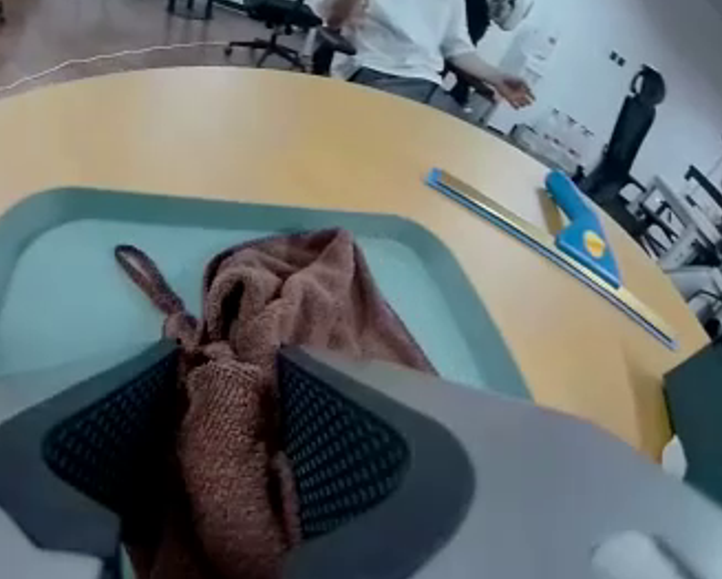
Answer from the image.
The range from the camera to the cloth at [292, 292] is 4.9 inches.
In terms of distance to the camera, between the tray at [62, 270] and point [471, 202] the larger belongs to point [471, 202].
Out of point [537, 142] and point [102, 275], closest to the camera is point [102, 275].
